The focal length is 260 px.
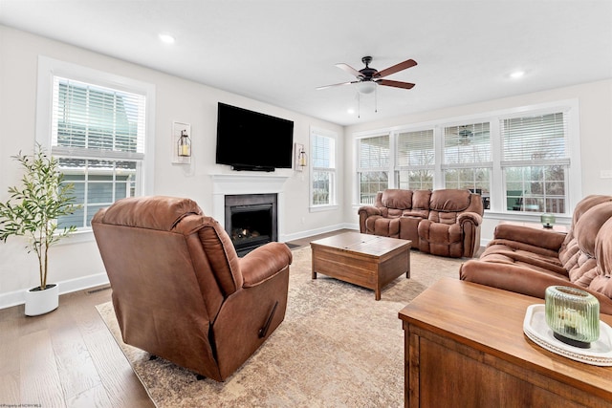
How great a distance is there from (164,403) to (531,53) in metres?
4.74

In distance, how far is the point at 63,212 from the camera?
249 cm

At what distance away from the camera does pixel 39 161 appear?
246 cm

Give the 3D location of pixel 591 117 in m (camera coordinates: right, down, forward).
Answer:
(4.31, -1.31, 3.96)

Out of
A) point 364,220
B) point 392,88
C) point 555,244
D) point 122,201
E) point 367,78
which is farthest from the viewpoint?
point 364,220

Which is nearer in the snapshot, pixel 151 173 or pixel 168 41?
pixel 168 41

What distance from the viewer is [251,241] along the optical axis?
4629mm

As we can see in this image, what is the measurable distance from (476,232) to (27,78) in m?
5.73

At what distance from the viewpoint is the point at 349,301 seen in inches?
101

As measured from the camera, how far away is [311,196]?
231 inches

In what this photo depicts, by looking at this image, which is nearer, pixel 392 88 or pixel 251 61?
pixel 251 61

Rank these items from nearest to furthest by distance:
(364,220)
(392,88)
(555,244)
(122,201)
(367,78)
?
(122,201)
(555,244)
(367,78)
(392,88)
(364,220)

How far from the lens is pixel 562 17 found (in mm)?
2438

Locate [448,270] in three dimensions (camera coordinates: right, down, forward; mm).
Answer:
(1880, 886, 3473)

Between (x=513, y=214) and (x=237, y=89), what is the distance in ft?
17.1

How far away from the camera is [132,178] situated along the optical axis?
11.1ft

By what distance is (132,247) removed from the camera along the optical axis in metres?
1.33

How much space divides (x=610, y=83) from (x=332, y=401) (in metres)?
5.69

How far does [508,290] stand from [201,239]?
1544 millimetres

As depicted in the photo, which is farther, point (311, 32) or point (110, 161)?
point (110, 161)

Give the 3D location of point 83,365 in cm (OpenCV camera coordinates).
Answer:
(-142, 103, 168)

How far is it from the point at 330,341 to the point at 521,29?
11.4ft

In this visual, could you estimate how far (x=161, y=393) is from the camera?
1.43 meters
